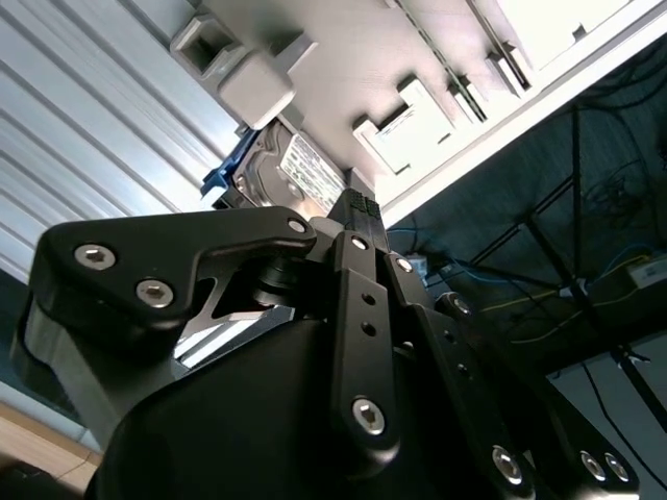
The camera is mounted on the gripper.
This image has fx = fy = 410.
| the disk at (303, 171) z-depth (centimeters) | 29 |
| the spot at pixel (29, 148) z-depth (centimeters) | 38 |
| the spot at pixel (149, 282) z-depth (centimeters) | 7 |
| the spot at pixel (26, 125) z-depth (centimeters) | 36 |
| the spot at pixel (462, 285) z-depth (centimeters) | 139 |
